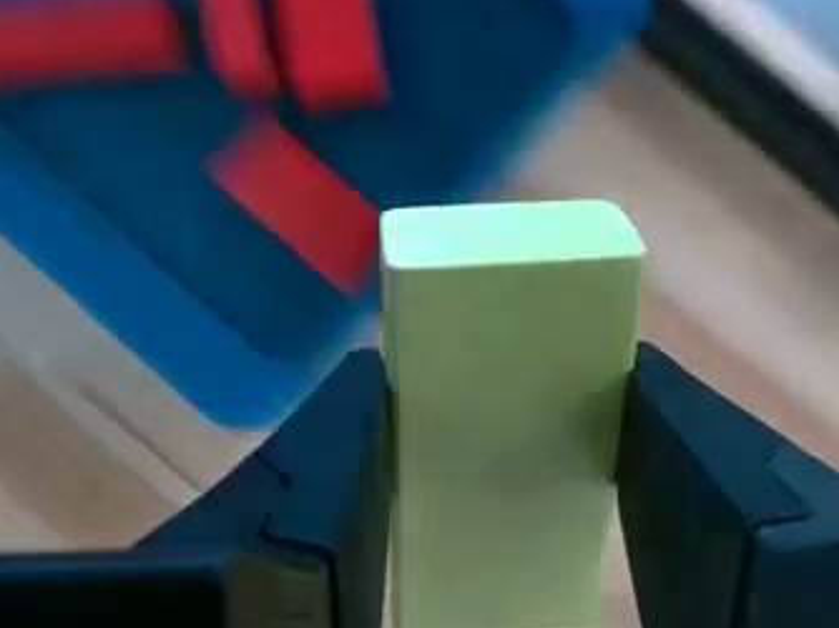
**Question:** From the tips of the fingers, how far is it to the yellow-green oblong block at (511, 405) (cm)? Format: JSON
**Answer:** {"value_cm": 1.7}

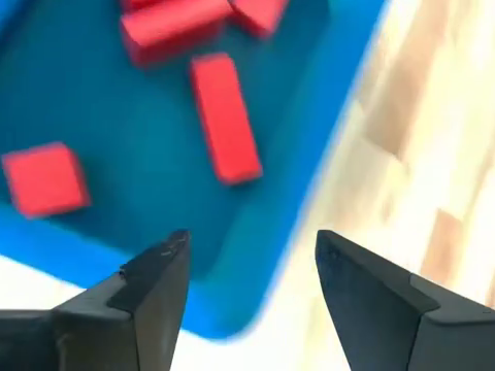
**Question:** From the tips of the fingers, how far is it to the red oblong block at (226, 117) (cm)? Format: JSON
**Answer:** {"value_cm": 11.1}

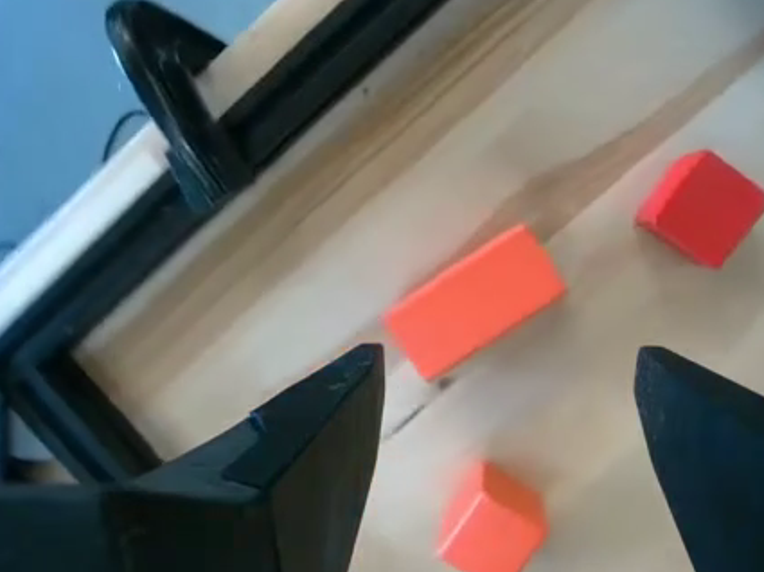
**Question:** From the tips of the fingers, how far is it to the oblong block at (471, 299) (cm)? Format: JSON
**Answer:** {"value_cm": 9.2}

